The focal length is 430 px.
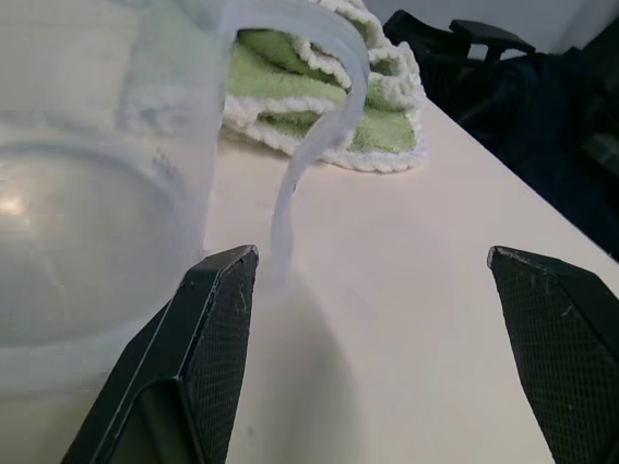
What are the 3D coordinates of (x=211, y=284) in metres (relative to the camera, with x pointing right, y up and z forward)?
(-0.017, -0.009, 0.073)

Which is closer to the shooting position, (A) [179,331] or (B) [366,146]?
(A) [179,331]

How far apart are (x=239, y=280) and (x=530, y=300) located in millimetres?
56

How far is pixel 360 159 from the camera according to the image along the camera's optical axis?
0.778ft

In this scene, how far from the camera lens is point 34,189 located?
15.3 centimetres

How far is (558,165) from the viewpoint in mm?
835

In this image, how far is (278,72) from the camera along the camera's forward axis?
0.228 meters

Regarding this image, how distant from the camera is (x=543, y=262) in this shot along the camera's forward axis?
0.268 ft

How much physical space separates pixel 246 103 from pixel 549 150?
0.817 meters

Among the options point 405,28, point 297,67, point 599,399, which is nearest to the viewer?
point 599,399

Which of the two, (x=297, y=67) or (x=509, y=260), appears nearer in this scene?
(x=509, y=260)

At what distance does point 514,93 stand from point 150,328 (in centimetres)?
91.3

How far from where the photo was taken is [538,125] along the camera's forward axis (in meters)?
0.843

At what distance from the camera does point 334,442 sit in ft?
0.399

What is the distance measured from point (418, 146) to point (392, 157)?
31 millimetres

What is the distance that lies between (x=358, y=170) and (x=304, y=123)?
0.040 m

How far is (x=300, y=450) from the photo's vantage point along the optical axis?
11.7cm

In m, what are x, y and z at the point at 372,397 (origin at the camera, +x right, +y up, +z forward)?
(0.020, -0.052, 0.136)

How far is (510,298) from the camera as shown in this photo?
0.301 feet

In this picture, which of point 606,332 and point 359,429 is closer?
point 606,332

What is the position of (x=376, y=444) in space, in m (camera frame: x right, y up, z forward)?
(0.019, -0.062, 0.125)

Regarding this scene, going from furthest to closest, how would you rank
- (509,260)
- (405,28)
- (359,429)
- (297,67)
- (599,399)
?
(405,28) → (297,67) → (359,429) → (509,260) → (599,399)

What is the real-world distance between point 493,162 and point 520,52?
73.2 cm
